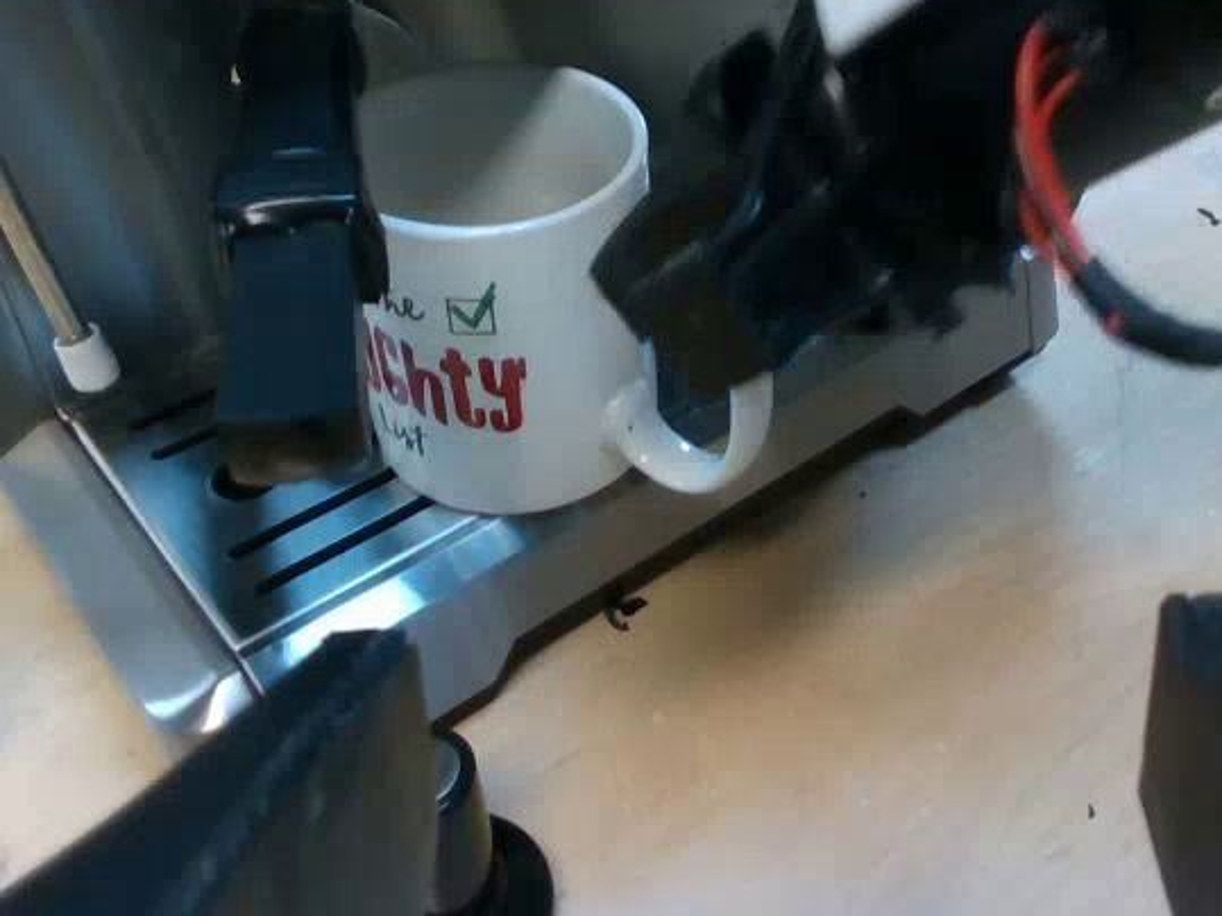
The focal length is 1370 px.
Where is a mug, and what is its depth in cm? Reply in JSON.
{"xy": [504, 259], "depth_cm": 31.1}
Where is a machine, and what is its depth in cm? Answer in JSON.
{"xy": [137, 100], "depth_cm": 35.7}
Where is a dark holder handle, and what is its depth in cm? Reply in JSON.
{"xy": [291, 259], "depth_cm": 22.5}
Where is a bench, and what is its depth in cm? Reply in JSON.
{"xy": [953, 577], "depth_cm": 43.2}
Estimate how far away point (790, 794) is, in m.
0.374
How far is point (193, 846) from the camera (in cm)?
8.1
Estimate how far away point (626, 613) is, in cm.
41.9
